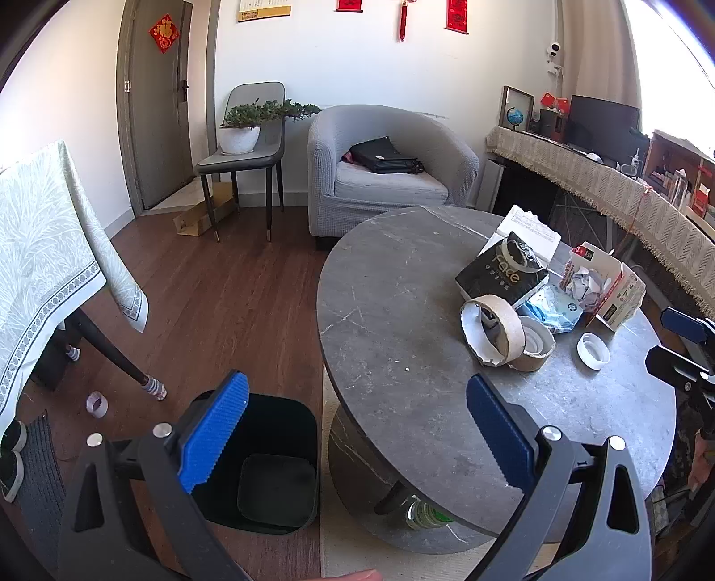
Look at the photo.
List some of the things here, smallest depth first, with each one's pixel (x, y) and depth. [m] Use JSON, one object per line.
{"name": "cardboard tape roll", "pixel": [511, 340], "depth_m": 0.161}
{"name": "cardboard tape roll", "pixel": [540, 343], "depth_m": 0.192}
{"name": "black tissue box", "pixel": [509, 270], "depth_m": 0.207}
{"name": "blue plastic packet", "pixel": [557, 310], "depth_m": 0.221}
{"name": "open cardboard box", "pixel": [544, 242], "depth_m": 0.262}
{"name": "black trash bin", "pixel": [264, 479], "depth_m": 0.513}
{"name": "gray armchair", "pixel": [342, 195], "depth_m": 1.042}
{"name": "potted plant", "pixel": [239, 133], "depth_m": 1.065}
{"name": "gray chair", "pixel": [268, 153], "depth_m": 1.133}
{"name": "black bag", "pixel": [380, 156], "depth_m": 1.176}
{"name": "open cardboard box", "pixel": [195, 221], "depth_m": 1.471}

